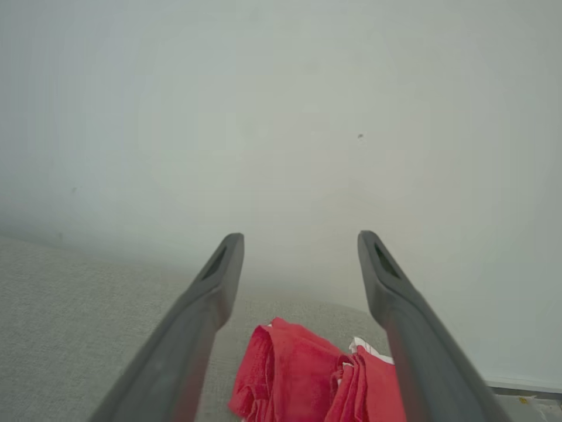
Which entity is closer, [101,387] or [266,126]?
[101,387]

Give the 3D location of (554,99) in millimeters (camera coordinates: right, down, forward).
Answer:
(383, -160, 368)

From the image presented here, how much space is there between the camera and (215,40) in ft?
1.210

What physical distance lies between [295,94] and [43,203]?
406 mm

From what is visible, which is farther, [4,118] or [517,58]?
[4,118]

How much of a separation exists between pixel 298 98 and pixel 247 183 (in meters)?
0.137

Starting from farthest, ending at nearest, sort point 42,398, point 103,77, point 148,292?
point 103,77 → point 148,292 → point 42,398

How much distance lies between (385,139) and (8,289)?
462 mm

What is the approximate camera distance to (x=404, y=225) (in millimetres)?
454

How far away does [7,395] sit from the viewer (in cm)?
20.3

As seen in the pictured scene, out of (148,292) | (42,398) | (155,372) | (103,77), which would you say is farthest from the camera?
(103,77)

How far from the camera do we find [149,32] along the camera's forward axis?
1.209 ft

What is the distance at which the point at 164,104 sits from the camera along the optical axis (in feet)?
1.310

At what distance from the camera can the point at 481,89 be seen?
1.216 feet

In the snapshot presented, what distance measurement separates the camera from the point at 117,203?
456mm

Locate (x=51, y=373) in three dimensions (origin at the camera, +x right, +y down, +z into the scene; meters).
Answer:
(-0.178, 0.126, 0.225)

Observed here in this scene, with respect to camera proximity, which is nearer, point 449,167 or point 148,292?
point 148,292

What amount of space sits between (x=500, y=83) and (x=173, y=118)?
0.442 m

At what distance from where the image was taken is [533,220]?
1.441 feet

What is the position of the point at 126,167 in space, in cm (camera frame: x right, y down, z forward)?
(-21.7, -6.1, 43.4)

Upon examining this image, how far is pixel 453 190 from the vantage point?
428 mm

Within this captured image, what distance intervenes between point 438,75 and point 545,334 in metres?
0.608

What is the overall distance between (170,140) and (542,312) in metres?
0.757
